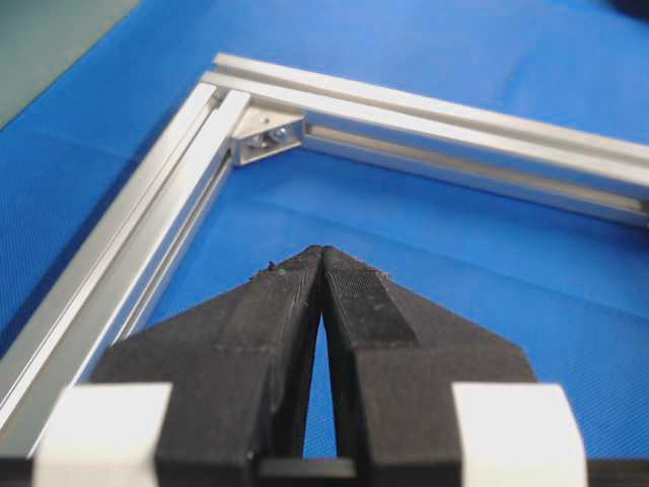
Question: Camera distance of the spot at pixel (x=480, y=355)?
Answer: Depth: 7.7 centimetres.

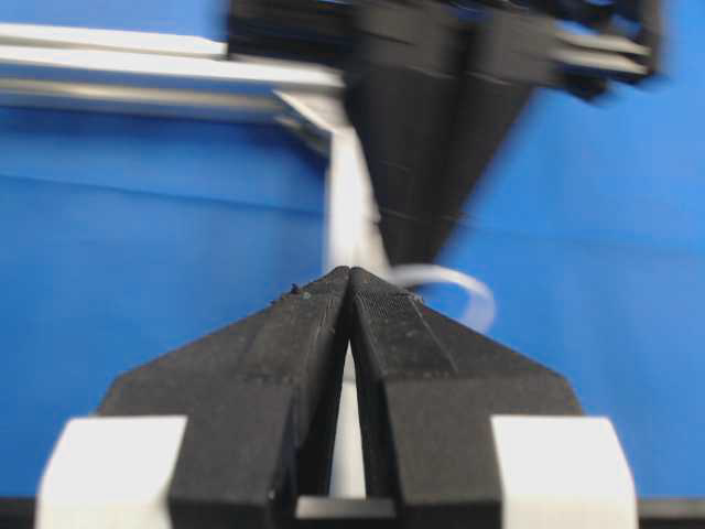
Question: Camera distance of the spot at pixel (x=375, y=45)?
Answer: Depth: 20.3 centimetres.

